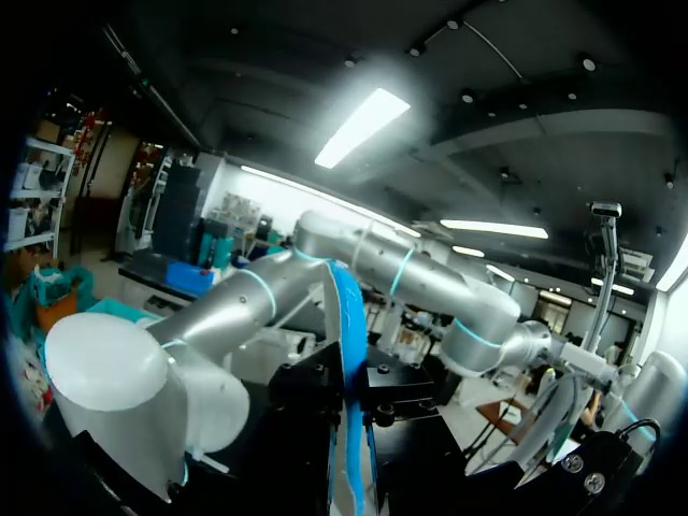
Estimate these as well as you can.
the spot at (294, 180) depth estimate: 4.81 metres
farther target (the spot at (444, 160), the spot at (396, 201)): the spot at (396, 201)
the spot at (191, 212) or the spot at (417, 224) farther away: the spot at (417, 224)
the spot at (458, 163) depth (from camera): 2.64 metres
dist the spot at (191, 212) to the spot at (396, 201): 4.58 metres
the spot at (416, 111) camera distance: 2.14 metres
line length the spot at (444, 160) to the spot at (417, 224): 2.74 metres
